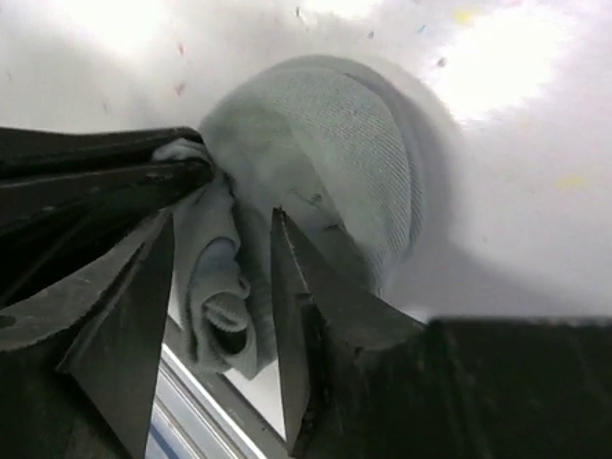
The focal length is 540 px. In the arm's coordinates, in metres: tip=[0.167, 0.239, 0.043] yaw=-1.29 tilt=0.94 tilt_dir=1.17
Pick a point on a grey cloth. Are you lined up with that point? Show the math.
Grey cloth: at (306, 141)
Where the gripper would land if it went straight down: (279, 201)
Gap right in the image ≈ 0.014 m
Gap up in the image ≈ 0.024 m
Image right, in the arm's axes = (cos(yaw), sin(yaw)) = (cos(-1.29), sin(-1.29)) = (0.277, -0.961)
Image up, in the arm's axes = (-sin(yaw), cos(yaw)) = (0.961, 0.277)
Move = gap right × image right + gap up × image up = 0.014 × (0.277, -0.961) + 0.024 × (0.961, 0.277) = (0.027, -0.007) m
Target = tip + move = (0.167, 0.239) + (0.027, -0.007) = (0.194, 0.232) m
Distance to move = √(0.027² + (-0.007)²) = 0.028 m
Lined up (within 0.02 m)? 0.028 ≥ 0.02, so no
